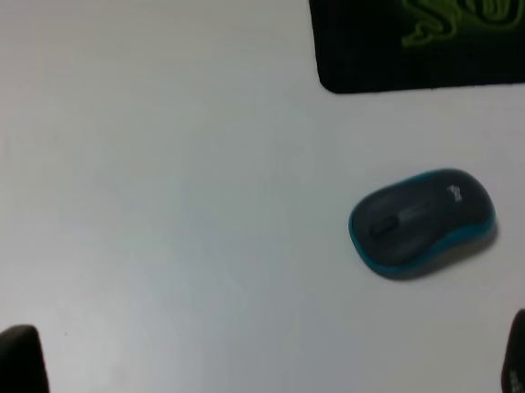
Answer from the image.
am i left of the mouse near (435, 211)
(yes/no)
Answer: yes
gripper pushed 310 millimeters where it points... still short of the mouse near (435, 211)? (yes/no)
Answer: no
